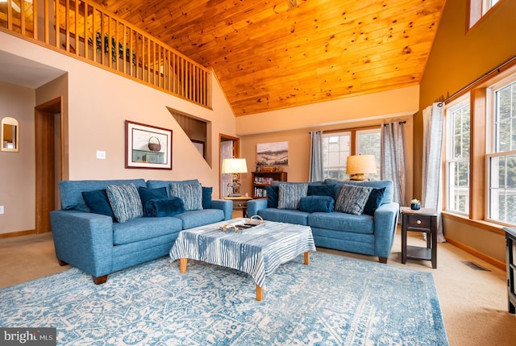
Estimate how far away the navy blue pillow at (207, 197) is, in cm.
380.9
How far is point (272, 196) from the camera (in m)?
3.86
